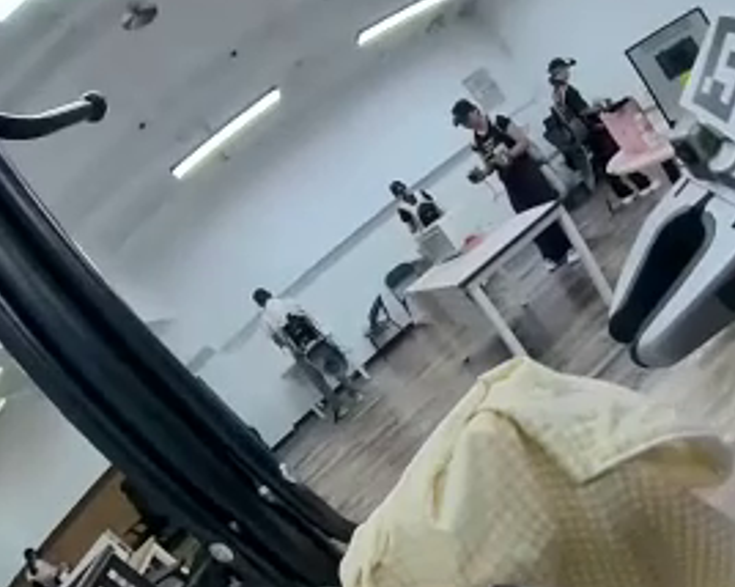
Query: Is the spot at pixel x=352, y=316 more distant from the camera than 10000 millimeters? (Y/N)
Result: N
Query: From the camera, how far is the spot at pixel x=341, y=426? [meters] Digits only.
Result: 4.062
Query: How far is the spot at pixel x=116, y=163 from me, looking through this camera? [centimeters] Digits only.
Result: 368.6
